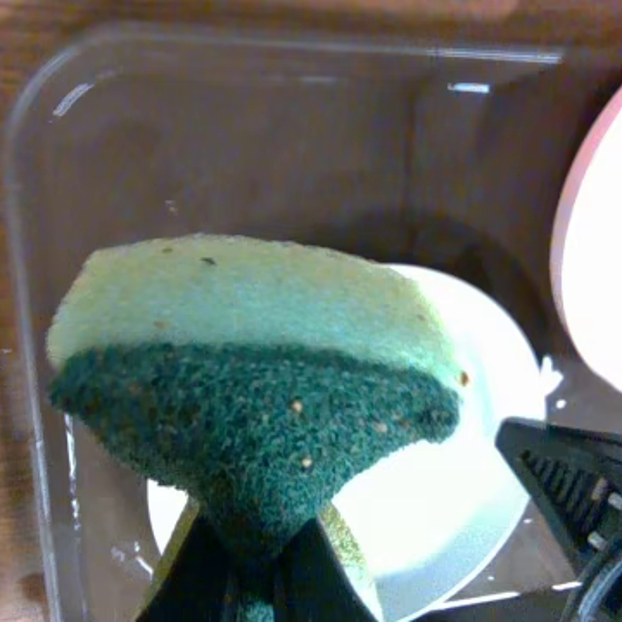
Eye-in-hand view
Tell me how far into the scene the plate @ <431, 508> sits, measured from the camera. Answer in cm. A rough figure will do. About 29 centimeters.
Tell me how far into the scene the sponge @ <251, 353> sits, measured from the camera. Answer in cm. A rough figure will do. About 7 centimeters.
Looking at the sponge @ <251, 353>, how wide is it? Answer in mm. About 45 millimeters.
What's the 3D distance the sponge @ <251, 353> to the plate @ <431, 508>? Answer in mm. About 258 millimeters.
